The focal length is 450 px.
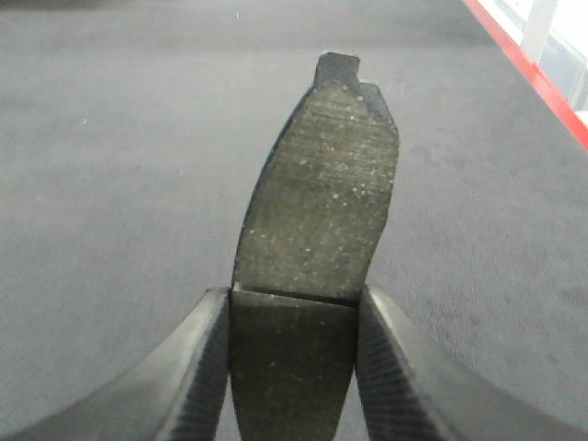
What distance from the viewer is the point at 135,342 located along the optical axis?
0.347m

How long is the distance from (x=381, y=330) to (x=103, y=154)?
0.513 metres

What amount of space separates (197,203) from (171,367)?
0.400m

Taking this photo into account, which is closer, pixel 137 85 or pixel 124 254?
pixel 124 254

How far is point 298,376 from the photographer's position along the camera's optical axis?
11.9 centimetres

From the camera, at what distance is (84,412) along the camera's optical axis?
0.064 metres

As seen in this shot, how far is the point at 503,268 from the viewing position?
1.311 feet

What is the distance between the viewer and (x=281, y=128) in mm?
582

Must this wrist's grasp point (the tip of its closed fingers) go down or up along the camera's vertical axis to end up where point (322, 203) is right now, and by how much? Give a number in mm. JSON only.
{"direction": "up", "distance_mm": 31}

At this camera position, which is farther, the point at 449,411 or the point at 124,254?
the point at 124,254

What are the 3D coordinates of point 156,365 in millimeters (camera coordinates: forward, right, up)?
(79, -24, -27)

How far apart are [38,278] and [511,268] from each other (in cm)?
41.0

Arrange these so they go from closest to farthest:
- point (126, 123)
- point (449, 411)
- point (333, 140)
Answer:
point (449, 411)
point (333, 140)
point (126, 123)

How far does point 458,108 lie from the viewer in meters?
0.618

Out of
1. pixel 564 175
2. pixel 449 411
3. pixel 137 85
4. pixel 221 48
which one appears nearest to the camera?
pixel 449 411

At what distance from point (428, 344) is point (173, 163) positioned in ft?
1.545

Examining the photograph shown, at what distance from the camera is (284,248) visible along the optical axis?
0.111m

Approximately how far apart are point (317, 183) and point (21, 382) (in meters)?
0.321

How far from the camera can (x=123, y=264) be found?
16.01 inches

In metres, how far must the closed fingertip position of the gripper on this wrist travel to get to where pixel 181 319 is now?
0.264

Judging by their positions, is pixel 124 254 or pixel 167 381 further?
pixel 124 254

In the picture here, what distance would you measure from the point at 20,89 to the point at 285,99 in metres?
0.385

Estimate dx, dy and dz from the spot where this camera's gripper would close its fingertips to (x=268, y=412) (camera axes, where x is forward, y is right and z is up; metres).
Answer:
(0.002, -0.007, -0.025)

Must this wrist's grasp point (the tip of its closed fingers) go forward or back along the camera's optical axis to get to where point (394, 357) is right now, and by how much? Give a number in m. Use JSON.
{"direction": "back", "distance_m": 0.038}

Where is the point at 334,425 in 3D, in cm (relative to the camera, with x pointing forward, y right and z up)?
(12.5, 1.1, -6.0)

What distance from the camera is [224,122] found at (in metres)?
0.593

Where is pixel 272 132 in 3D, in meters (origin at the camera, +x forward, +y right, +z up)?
(0.571, -0.027, 0.092)
